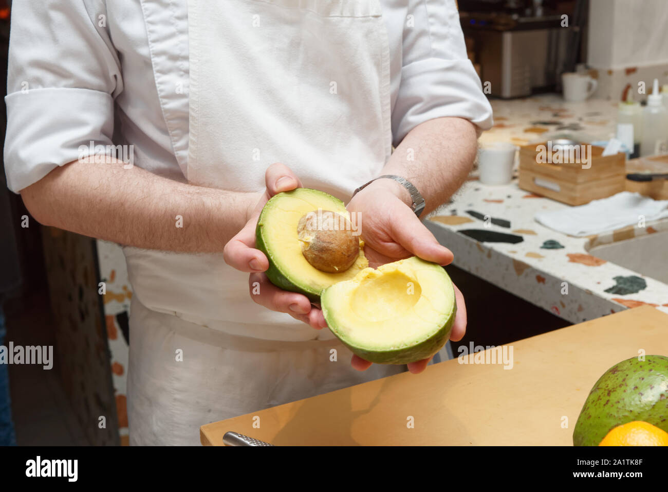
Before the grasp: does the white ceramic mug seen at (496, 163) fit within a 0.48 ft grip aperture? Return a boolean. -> true
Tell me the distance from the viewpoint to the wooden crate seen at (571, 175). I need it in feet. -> 5.4 ft
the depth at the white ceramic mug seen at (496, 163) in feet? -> 5.9 ft
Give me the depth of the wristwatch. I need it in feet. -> 3.4 ft
